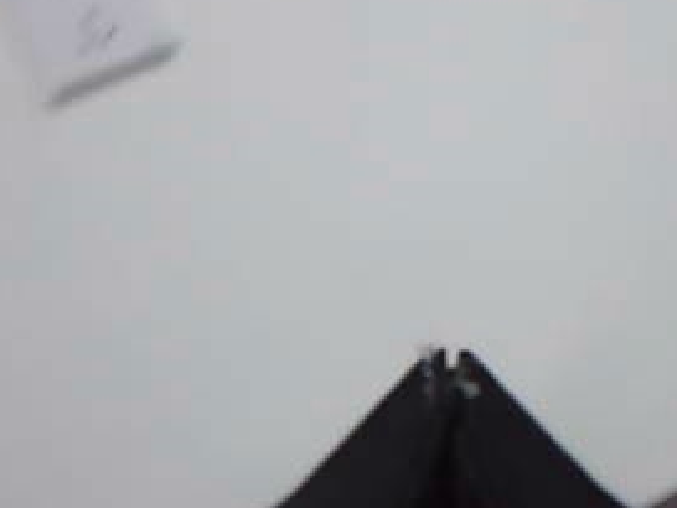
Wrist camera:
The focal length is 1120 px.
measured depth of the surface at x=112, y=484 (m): 0.812
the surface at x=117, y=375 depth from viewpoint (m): 0.803
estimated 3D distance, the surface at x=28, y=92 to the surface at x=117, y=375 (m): 0.201
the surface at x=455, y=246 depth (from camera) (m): 0.828
